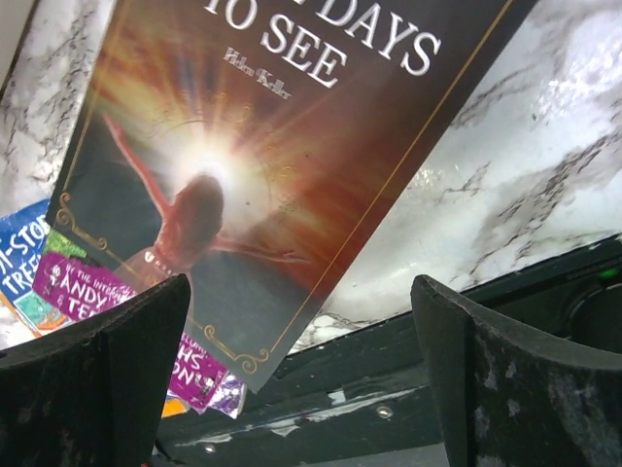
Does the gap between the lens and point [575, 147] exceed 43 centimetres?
Nope

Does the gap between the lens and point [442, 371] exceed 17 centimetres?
Nope

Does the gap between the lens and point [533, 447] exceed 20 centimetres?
Nope

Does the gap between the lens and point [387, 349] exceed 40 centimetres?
Nope

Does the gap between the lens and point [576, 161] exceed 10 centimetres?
Yep

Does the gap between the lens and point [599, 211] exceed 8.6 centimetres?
Yep

